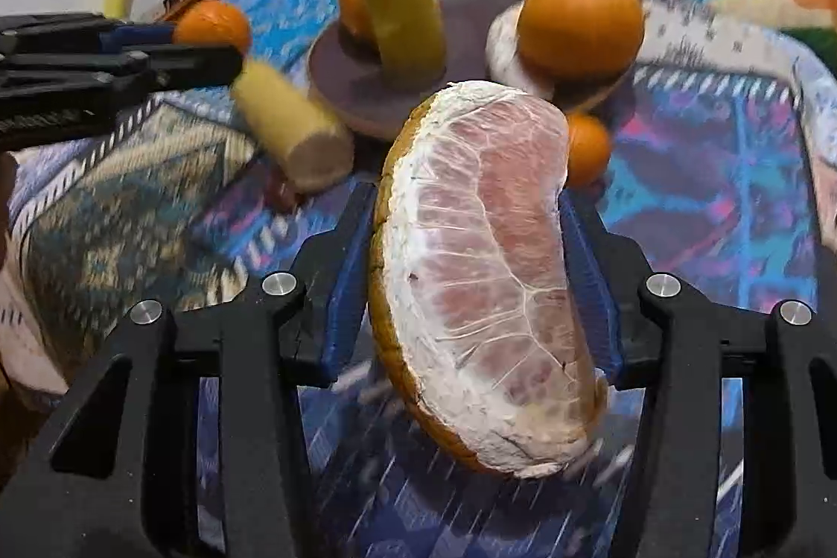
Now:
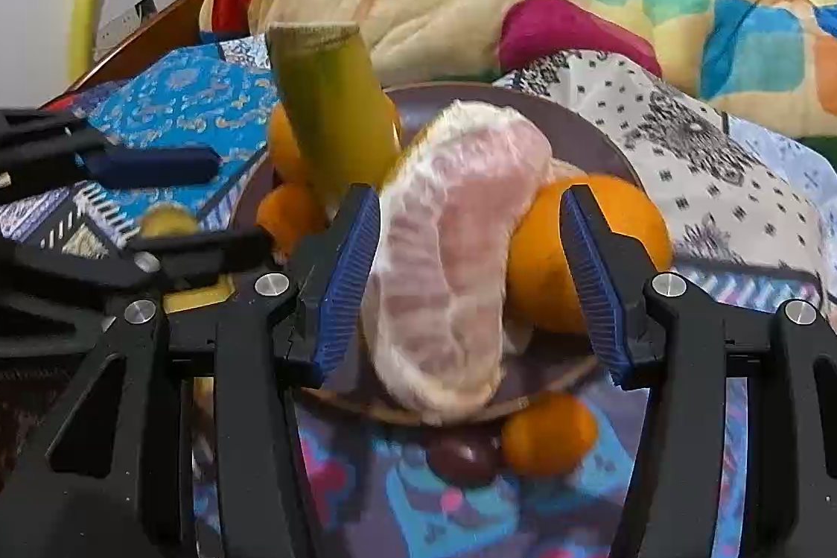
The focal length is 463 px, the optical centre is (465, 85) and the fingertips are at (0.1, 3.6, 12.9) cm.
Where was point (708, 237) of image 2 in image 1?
[686, 52]
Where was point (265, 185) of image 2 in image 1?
[329, 42]
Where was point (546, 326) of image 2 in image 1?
[563, 76]
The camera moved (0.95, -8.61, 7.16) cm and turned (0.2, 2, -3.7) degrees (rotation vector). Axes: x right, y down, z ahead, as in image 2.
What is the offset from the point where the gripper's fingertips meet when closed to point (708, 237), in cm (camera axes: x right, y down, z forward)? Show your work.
Match in image 1: (686, 52)
Lens distortion: too large to triangulate
Depth ≈ 19.5 cm
Right of the camera ≈ 11.9 cm
Down from the camera ≈ 7.4 cm
Offset = (right, down, depth) - fingertips = (11.9, 7.4, 19.5) - (0.1, 3.6, 12.9) = (11.8, 3.8, 6.6) cm
Between the fingers? no
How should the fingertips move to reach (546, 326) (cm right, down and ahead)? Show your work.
Match in image 1: (563, 76)
Lens distortion: too large to triangulate
Depth ≈ 14.4 cm
Right of the camera ≈ 2.8 cm
Down from the camera ≈ 8.4 cm
Offset = (right, down, depth) - fingertips = (2.8, 8.4, 14.4) - (0.1, 3.6, 12.9) = (2.7, 4.8, 1.5) cm
Between the fingers? no
